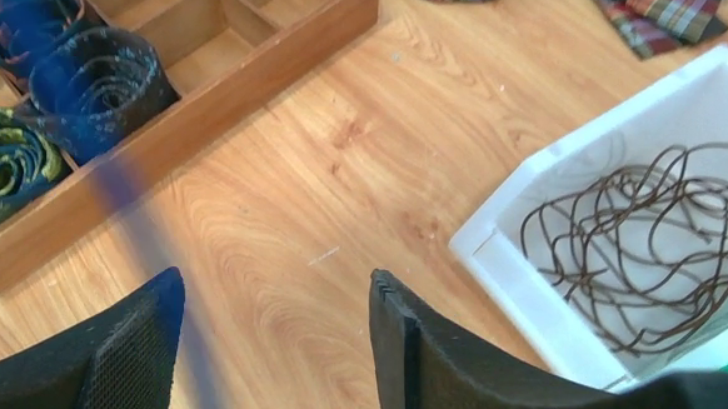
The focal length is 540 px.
**Question:** For alignment with the gripper, which side of the frame should the white bin at column 718, row 103 be shifted toward?
**Answer:** left

**Question:** What 3D move in camera directions (left/right, up/down, forward/back) takes the white bin at column 718, row 103 to the position of the wooden tray at column 247, row 0? Measure in m.
**Answer:** 0.273 to the left, 0.097 up and 0.104 forward

